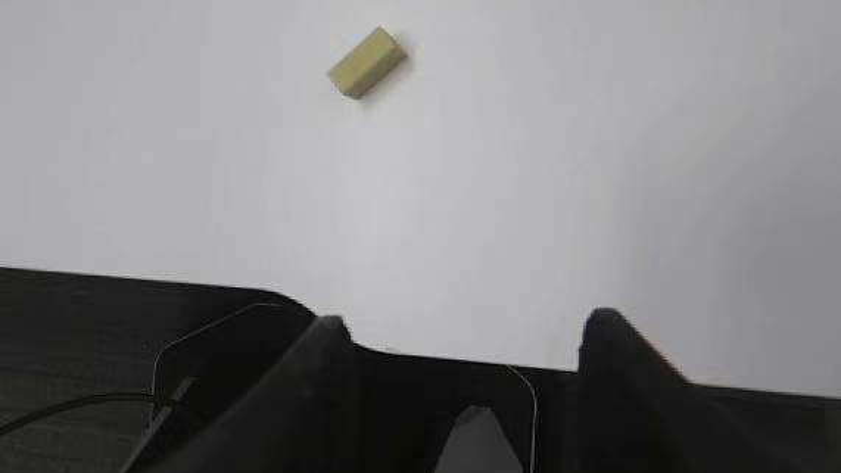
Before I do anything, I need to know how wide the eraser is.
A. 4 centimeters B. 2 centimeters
B

